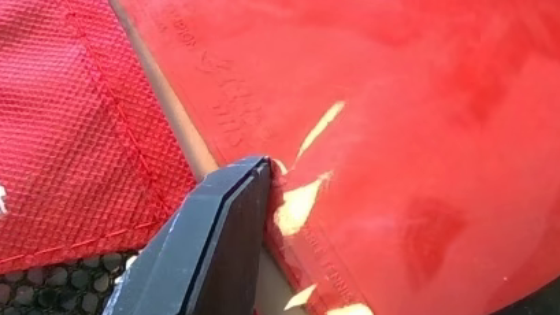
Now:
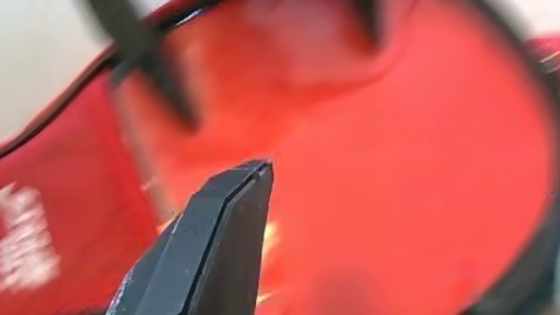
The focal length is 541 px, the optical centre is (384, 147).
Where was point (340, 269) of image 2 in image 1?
[443, 183]
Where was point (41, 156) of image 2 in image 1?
out of view
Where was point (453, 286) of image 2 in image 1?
out of view
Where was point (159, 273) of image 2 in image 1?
on the gripper
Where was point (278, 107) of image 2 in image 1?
out of view
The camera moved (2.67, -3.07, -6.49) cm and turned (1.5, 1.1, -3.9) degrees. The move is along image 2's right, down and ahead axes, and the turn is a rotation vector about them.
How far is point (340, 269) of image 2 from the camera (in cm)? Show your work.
Match in image 1: (443, 183)
Lens distortion: small
Without the rotation = (443, 183) rotated by (-1.5, -1.1, 3.9) degrees = (430, 201)
Parallax in x = 430 - 340 = 90 px
Pixels from centre = 430 - 384 = 46 px
Depth = (focal length * move right - pixels from centre * move ahead) / parallax = (541 * 2.67 - 46 * (-6.49)) / 90 = (1444.47 - (-298.54)) / 90 = 1743.01 / 90 = 19.4 cm
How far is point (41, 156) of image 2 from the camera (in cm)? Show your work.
Match in image 1: out of view, so can't triangulate
Depth by eye ≈ 18.6 cm
